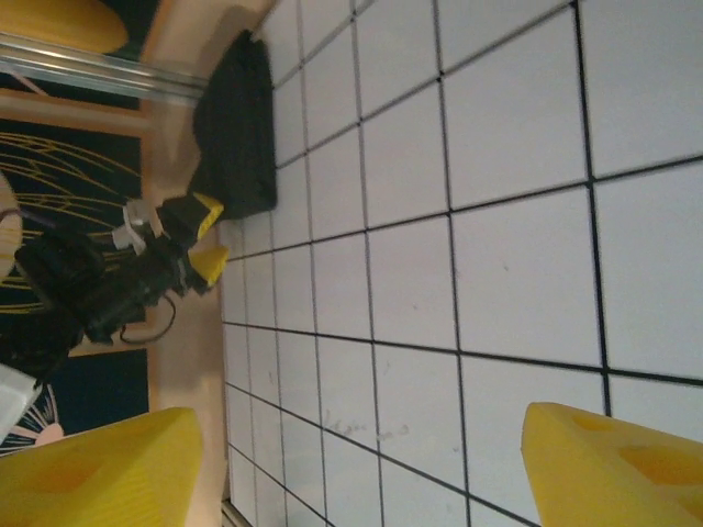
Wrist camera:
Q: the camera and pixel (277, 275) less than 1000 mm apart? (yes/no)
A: Yes.
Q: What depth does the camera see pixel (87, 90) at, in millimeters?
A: 679 mm.
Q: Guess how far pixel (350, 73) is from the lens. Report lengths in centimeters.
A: 41 cm.
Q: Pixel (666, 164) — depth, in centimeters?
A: 20 cm.
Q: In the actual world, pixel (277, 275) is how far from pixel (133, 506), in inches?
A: 19 in.
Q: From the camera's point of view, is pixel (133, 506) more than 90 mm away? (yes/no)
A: No.
